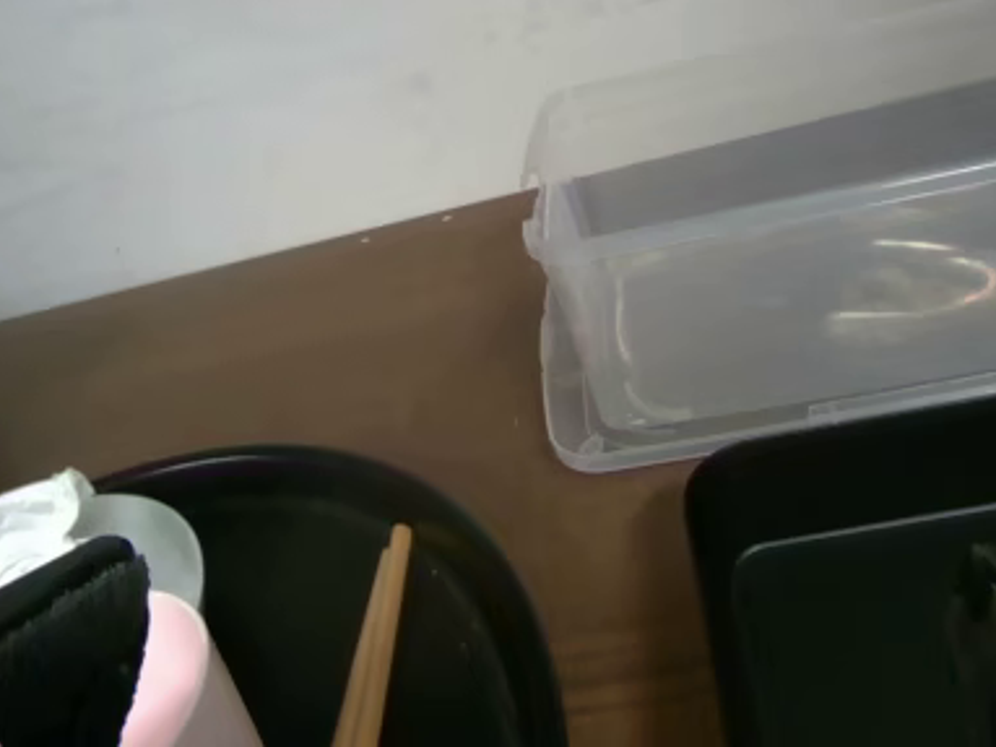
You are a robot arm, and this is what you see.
Prompt: Advance the TCP 0.39 metres along its approach direction: would it remain short of the round black tray at pixel (292, 511)? True or false?
Response: False.

Prompt: lateral delta fingertips to the round black tray at pixel (292, 511)
(in m)
Response: left by 0.112

